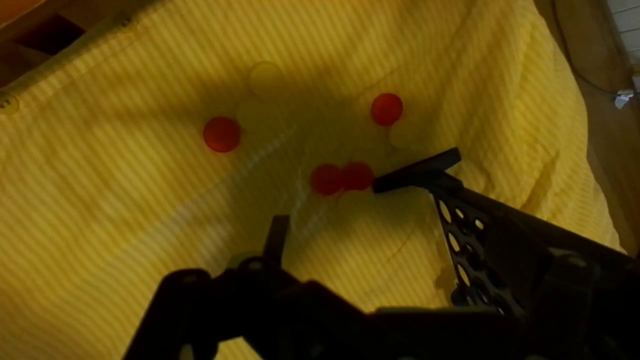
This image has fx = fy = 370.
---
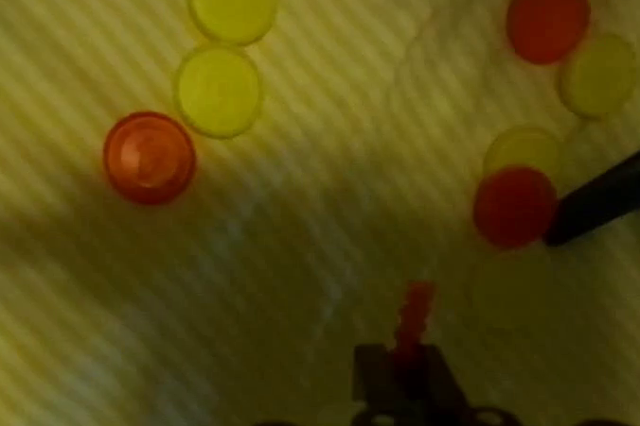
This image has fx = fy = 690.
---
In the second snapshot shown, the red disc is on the right.
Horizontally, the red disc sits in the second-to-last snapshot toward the left.
